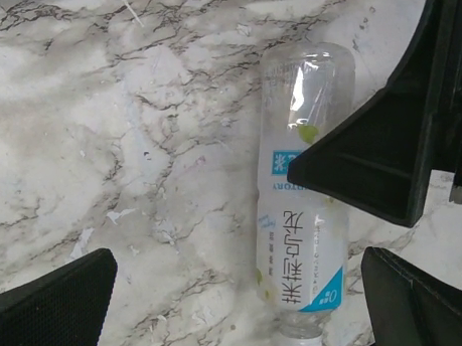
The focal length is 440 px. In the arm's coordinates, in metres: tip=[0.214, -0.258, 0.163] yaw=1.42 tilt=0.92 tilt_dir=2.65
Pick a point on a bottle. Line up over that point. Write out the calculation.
Bottle: pixel (306, 69)
Spot straight below the gripper: (149, 224)
Error right in the image: about 0.091 m
Error up in the image: about 0.101 m
Image right, in the arm's axes = (cos(yaw), sin(yaw)) = (cos(1.42), sin(1.42)) = (0.150, 0.989)
Image up, in the arm's axes = (-sin(yaw), cos(yaw)) = (-0.989, 0.150)
Move = error right * image right + error up * image up = 0.091 * (0.150, 0.989) + 0.101 * (-0.989, 0.150) = (-0.086, 0.105) m
New position = tip + move = (0.214, -0.258) + (-0.086, 0.105) = (0.128, -0.153) m
Distance to move = sqrt((-0.086)^2 + 0.105^2) = 0.136 m
Lined up already (within 0.02 m)? 0.136 >= 0.02, so no
